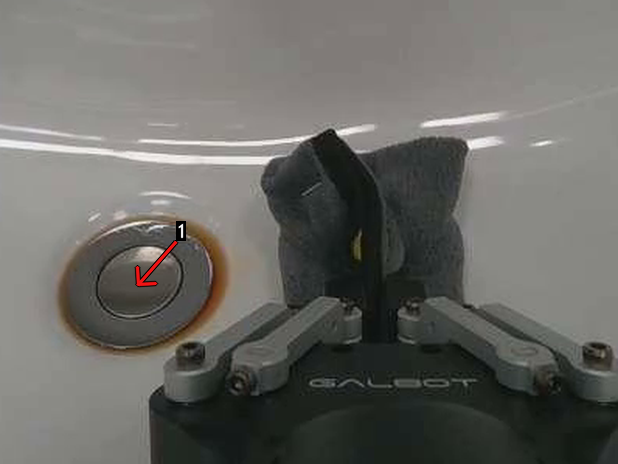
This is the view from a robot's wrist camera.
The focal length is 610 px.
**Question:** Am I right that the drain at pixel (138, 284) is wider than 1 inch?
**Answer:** yes

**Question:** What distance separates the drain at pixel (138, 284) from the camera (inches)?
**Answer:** 9.8 inches

